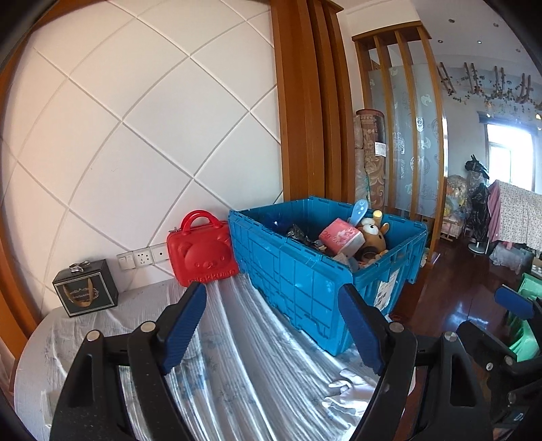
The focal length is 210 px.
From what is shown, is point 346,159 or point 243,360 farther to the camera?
point 346,159

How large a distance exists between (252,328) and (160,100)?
927 mm

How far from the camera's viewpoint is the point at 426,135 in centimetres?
104.4

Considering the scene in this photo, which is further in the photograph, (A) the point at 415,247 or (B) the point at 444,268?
(B) the point at 444,268

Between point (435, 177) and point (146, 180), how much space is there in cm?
170.2

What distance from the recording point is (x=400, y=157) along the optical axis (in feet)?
4.236

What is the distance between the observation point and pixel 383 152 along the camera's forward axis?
1200mm

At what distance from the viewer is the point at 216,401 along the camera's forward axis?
34.1cm

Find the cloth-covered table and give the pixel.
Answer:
[237, 356]

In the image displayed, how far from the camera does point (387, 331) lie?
0.225 ft

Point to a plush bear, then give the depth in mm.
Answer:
[374,234], 536 mm

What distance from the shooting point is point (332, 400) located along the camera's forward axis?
32.6 centimetres

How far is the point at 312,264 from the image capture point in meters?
0.387

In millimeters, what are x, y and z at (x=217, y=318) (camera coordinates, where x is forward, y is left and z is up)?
(631, 174, -295)

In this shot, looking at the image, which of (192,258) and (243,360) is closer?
(243,360)

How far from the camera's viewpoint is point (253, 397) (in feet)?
1.178

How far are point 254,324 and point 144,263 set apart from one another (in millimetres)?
552

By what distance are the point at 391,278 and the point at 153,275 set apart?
3.001ft

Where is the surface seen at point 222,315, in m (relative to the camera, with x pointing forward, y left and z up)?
(0.640, 0.158, -0.289)
